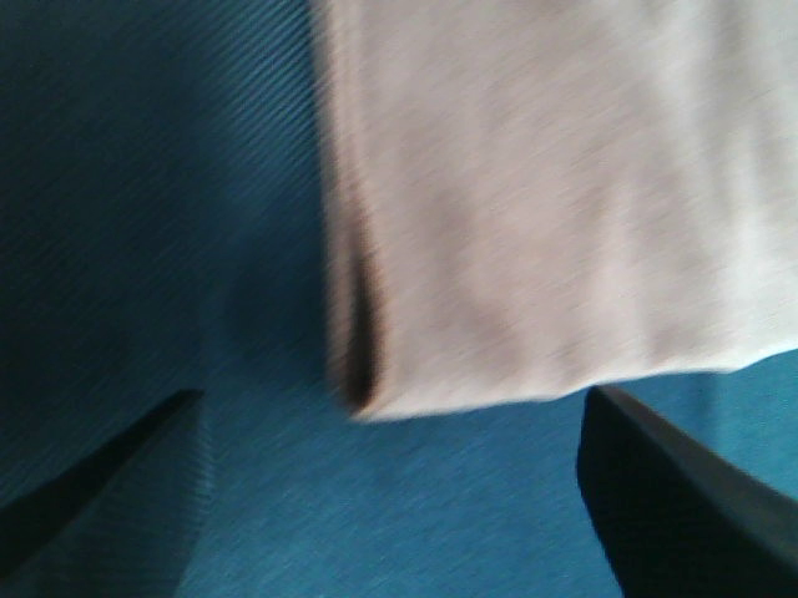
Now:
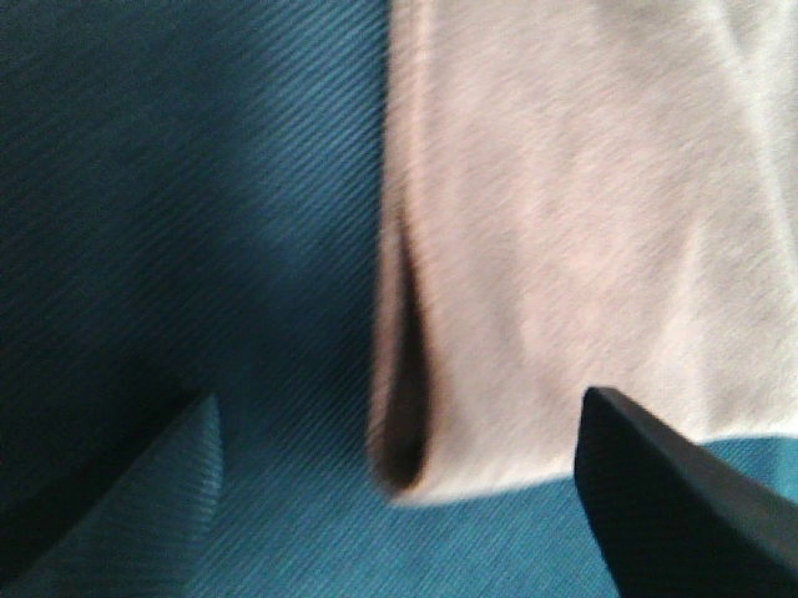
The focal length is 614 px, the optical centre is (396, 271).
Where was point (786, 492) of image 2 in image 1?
[731, 425]
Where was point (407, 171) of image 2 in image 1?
[348, 138]
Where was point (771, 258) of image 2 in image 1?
[696, 208]
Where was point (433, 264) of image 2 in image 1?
[378, 219]
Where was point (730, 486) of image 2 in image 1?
on the gripper
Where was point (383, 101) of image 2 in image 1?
[320, 78]
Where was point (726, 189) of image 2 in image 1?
[651, 147]
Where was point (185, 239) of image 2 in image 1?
[156, 200]
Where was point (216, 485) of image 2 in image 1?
on the gripper
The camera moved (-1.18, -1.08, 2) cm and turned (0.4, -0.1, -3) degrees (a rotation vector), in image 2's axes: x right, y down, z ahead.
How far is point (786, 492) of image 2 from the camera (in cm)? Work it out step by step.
In image 1: (731, 425)
Lens distortion: small
Without the rotation = (731, 425) rotated by (-0.4, 0.1, 3) degrees = (724, 447)
Disparity in x = 724 - 786 = -62 px
Pixels from centre = 724 - 396 = 328 px
Depth = (focal length * move right - pixels from centre * move ahead) / disparity = (614 * (-1.18) - 328 * 2) / (-62) = (-724.52 - 656) / (-62) = -1380.52 / (-62) = 22.3 cm
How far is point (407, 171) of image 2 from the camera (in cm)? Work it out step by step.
In image 1: (348, 138)
Lens distortion: small
Without the rotation = (348, 138) rotated by (-0.4, 0.1, 3) degrees = (356, 140)
Disparity in x = 356 - 407 = -51 px
Pixels from centre = 356 - 396 = -40 px
Depth = (focal length * move right - pixels from centre * move ahead) / disparity = (614 * (-1.18) - (-40) * 2) / (-51) = (-724.52 - (-80)) / (-51) = -644.52 / (-51) = 12.6 cm
